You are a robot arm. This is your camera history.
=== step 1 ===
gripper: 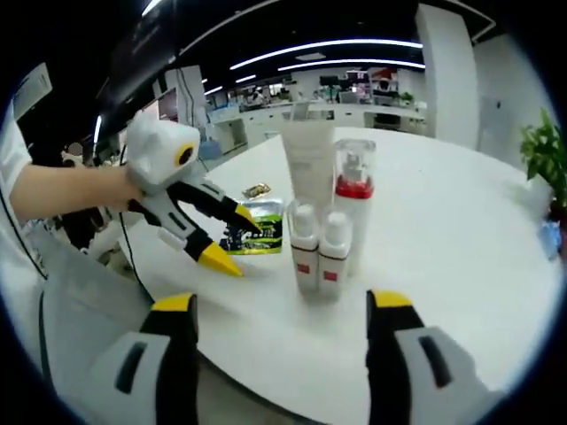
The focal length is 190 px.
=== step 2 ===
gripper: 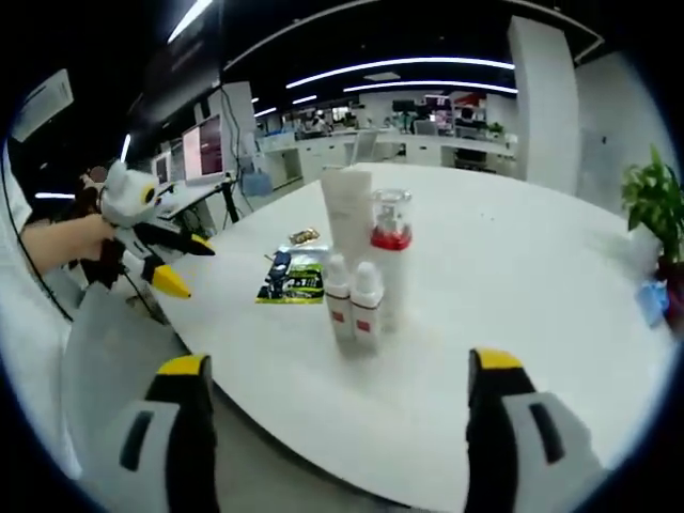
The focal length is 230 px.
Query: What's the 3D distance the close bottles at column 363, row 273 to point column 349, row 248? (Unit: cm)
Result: distance from the close bottles at column 363, row 273 to point column 349, row 248 is roughly 6.1 cm
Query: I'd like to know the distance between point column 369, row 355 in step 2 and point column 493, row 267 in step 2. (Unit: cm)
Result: Between point column 369, row 355 in step 2 and point column 493, row 267 in step 2, the distance is 27.1 cm.
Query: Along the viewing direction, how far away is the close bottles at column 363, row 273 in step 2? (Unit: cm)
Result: Judging by eye, the close bottles at column 363, row 273 in step 2 is 19.2 cm from the camera.
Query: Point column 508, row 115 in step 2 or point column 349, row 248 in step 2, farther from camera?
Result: From the camera's viewpoint, the farther of point column 508, row 115 in step 2 and point column 349, row 248 in step 2 is point column 508, row 115 in step 2.
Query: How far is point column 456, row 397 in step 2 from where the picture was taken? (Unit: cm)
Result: Relative to the camera, point column 456, row 397 in step 2 sits at a depth of 17.4 cm.
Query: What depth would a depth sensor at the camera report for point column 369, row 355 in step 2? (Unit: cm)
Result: Judging by eye, point column 369, row 355 in step 2 is 23.9 cm from the camera.
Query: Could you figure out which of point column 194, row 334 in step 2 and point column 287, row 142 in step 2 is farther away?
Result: Of point column 194, row 334 in step 2 and point column 287, row 142 in step 2, the one with the larger depth is point column 287, row 142 in step 2.
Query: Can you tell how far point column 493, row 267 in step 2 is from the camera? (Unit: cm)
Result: Point column 493, row 267 in step 2 lies at roughly 33.0 cm from the camera.
